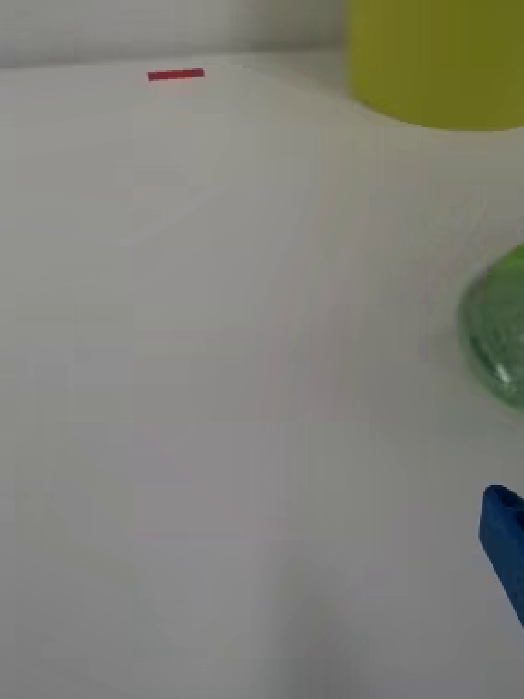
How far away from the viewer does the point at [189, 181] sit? 44.2 centimeters
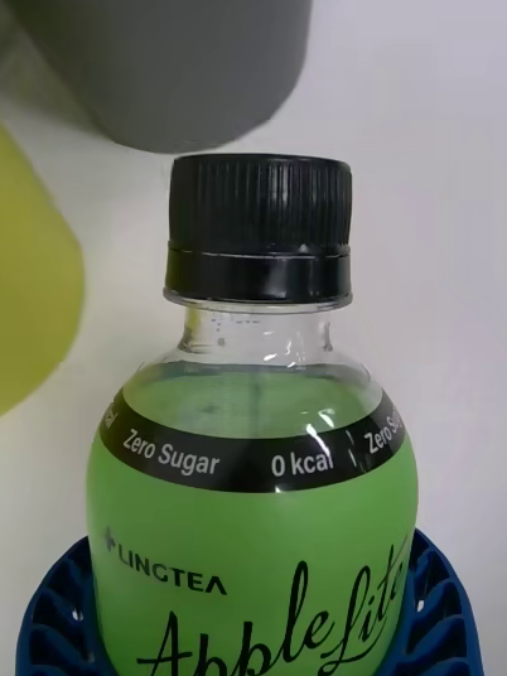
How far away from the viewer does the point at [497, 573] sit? 22.5 centimeters
